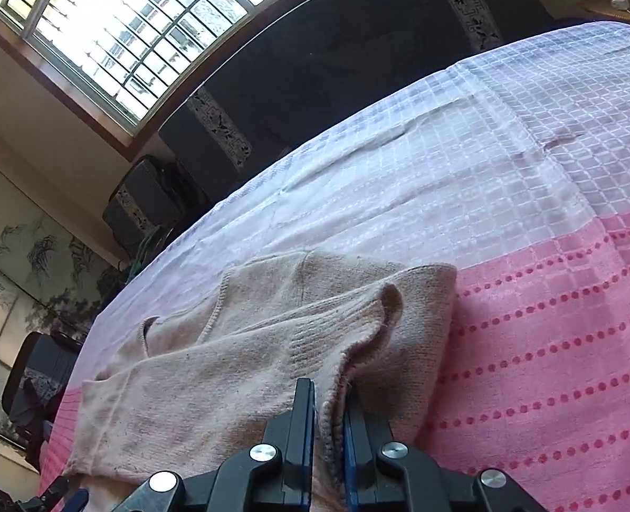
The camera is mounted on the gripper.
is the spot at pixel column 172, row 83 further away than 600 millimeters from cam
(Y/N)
Y

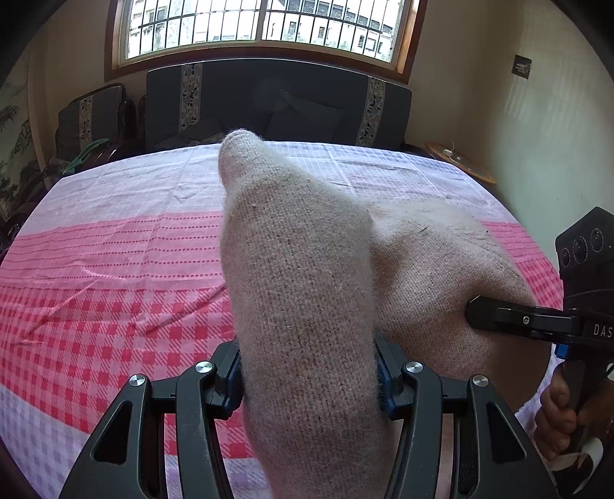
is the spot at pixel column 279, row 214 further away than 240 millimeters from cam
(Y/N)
N

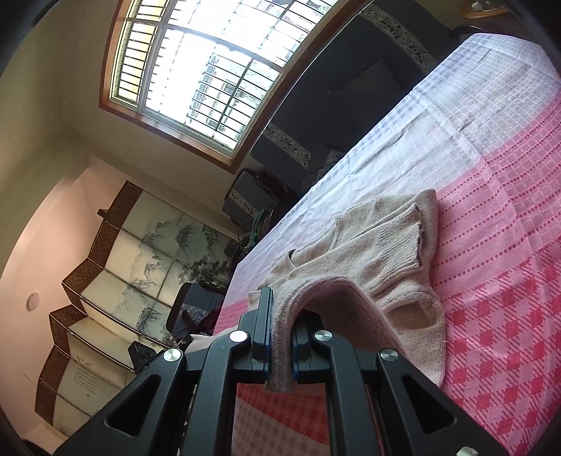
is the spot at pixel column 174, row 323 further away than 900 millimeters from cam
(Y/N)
Y

